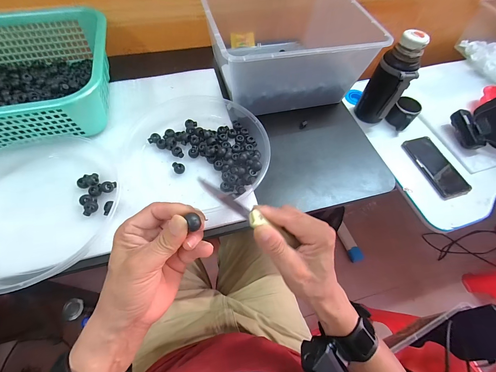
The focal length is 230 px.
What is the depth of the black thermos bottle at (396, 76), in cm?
54.6
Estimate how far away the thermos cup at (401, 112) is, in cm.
60.5
